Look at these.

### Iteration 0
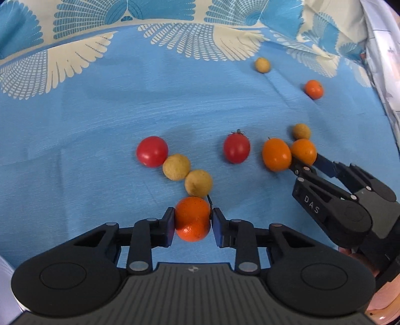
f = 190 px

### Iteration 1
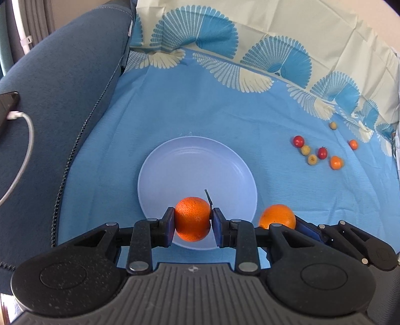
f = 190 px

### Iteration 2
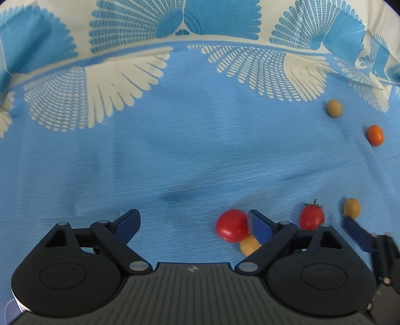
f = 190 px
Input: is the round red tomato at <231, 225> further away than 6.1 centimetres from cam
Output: yes
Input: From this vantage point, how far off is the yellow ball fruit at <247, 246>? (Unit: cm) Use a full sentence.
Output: The yellow ball fruit at <247, 246> is at a depth of 14.8 centimetres.
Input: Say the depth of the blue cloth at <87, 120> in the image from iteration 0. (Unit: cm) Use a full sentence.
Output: The distance between the camera and the blue cloth at <87, 120> in the image from iteration 0 comes out to 18.4 centimetres.
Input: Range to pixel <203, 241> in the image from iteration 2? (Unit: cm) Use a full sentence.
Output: The picture puts pixel <203, 241> in the image from iteration 2 at a depth of 16.1 centimetres.
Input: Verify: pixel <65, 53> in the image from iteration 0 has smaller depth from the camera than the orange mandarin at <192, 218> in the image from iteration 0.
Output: no
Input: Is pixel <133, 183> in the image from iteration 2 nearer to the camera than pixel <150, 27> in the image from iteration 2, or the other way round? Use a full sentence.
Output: The nearer to the camera, of pixel <150, 27> in the image from iteration 2 and pixel <133, 183> in the image from iteration 2, is pixel <133, 183> in the image from iteration 2.
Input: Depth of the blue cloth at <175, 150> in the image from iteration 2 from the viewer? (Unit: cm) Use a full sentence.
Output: The camera depth at the blue cloth at <175, 150> in the image from iteration 2 is 18.7 centimetres.
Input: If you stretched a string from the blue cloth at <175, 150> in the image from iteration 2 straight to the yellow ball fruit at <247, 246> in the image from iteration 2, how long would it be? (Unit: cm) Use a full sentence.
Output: The real-world distance between the blue cloth at <175, 150> in the image from iteration 2 and the yellow ball fruit at <247, 246> in the image from iteration 2 is approximately 11.6 centimetres.
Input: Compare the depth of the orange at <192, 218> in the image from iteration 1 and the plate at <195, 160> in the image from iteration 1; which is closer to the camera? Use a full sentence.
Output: Of the orange at <192, 218> in the image from iteration 1 and the plate at <195, 160> in the image from iteration 1, the lower depth value goes to the orange.
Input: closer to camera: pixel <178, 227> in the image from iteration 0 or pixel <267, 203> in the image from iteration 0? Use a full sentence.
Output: Looking at pixel <178, 227> in the image from iteration 0 and pixel <267, 203> in the image from iteration 0, what sits nearer the lens is pixel <178, 227> in the image from iteration 0.
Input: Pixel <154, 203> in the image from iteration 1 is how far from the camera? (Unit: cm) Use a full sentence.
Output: Pixel <154, 203> in the image from iteration 1 is at a depth of 26.8 centimetres.
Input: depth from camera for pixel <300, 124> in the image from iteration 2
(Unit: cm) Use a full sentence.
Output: In camera coordinates, pixel <300, 124> in the image from iteration 2 has a depth of 20.5 centimetres.
